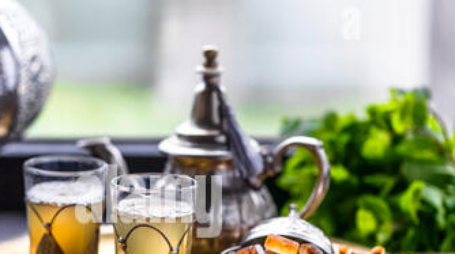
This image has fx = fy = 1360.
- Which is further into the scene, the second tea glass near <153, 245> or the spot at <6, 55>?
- The spot at <6, 55>
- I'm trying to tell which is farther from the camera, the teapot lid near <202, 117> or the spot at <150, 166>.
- The spot at <150, 166>
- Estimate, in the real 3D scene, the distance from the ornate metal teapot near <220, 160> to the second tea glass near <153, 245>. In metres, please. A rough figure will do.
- Approximately 0.11 meters
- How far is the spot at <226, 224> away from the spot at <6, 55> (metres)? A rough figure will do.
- Approximately 0.21 meters
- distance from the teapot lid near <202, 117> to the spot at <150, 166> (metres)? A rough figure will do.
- Approximately 0.23 meters
